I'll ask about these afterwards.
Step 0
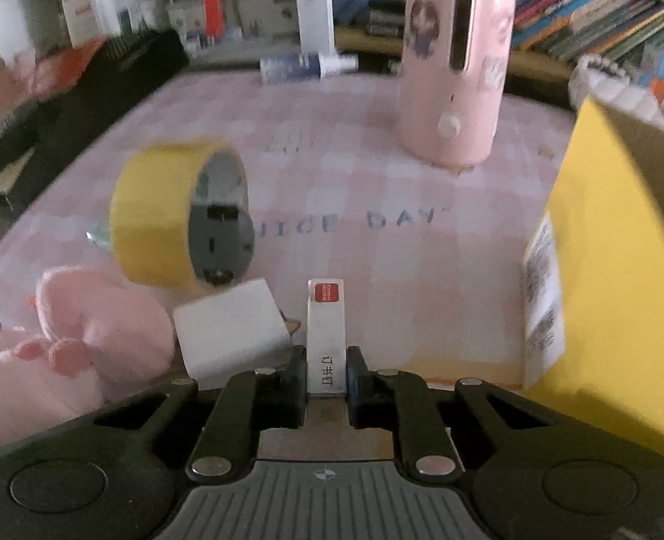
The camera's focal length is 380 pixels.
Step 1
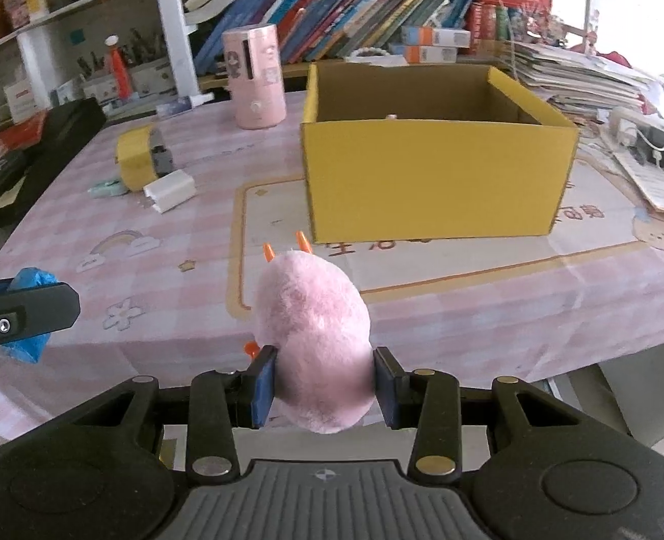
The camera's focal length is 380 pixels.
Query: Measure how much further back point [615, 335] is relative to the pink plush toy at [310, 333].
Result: Looks like 23.3 centimeters.
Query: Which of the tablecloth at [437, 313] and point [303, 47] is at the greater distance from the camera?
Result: Point [303, 47] is further away.
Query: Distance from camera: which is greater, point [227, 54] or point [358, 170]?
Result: Farther: point [227, 54]
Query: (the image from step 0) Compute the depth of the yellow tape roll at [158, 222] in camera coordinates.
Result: Estimated at 15.4 centimeters.
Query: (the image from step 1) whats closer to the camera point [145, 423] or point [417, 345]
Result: Point [145, 423] is closer.
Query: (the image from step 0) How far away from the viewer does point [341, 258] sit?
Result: The depth is 23.1 centimeters.
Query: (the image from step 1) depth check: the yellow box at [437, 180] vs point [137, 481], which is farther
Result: The yellow box at [437, 180] sits farther back.
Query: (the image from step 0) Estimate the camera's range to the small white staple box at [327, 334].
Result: I'd estimate 13.0 centimeters.
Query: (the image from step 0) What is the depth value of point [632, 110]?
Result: Close to 30.2 centimeters.
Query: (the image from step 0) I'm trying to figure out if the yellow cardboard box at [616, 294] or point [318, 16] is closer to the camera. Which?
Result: the yellow cardboard box at [616, 294]
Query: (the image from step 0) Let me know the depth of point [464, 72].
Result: Maybe 22.5 centimeters.
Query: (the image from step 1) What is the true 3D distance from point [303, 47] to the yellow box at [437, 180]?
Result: approx 60.5 centimeters
